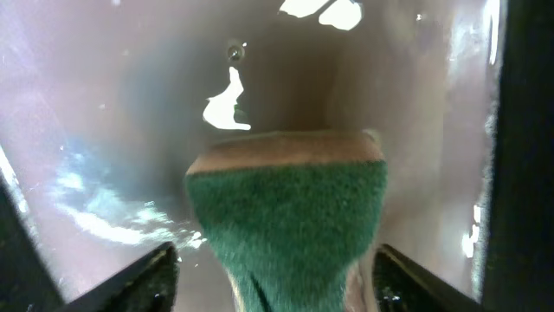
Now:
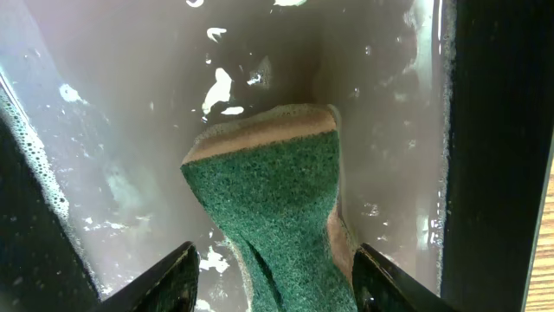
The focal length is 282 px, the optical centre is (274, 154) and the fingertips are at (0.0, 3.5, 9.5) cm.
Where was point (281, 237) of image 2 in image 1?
[297, 279]
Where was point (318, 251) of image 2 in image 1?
[336, 301]
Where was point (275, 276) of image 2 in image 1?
out of view
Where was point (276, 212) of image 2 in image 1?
[298, 249]
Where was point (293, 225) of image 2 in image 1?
[315, 267]
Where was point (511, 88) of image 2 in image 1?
out of view
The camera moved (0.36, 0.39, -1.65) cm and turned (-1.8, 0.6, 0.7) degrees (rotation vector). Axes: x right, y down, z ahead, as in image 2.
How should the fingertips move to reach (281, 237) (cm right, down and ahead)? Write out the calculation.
In image 1: (297, 279)
Lens distortion: small
Without the rotation = (297, 279) rotated by (1.8, -0.6, -0.7) degrees = (295, 268)
Shift in y = 268 - 237 = 31 px
Pixels from centre = 268 - 154 = 114 px
Depth = (focal length · move down - pixels from centre · move ahead) / shift = (282 · 0.39 - 114 · (-1.65)) / 31 = (109.98 - (-188.1)) / 31 = 298.08 / 31 = 9.6 cm
Right of the camera = (x - centre x) · depth / focal length = (281 - 274) · 9.6 / 282 = 0.2 cm
Down from the camera = (y - centre y) · depth / focal length = (237 - 154) · 9.6 / 282 = 2.8 cm
Offset = (right, down, depth) - fingertips = (0.2, 2.8, 9.6) - (0.0, 3.5, 9.5) = (0.2, -0.7, 0.1) cm
Between the fingers? yes
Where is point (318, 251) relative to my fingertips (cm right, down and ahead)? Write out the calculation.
In image 1: (336, 301)
Lens distortion: small
Without the rotation = (336, 301) rotated by (1.8, -0.6, -0.7) degrees = (334, 289)
Shift in y = 289 - 251 = 38 px
Pixels from centre = 289 - 154 = 135 px
Depth = (focal length · move down - pixels from centre · move ahead) / shift = (282 · 0.39 - 135 · (-1.65)) / 38 = (109.98 - (-222.75)) / 38 = 332.73 / 38 = 8.8 cm
Right of the camera = (x - centre x) · depth / focal length = (318 - 274) · 8.8 / 282 = 1.4 cm
Down from the camera = (y - centre y) · depth / focal length = (251 - 154) · 8.8 / 282 = 3.0 cm
Offset = (right, down, depth) - fingertips = (1.4, 3.0, 8.8) - (0.0, 3.5, 9.5) = (1.4, -0.5, -0.7) cm
Between the fingers? yes
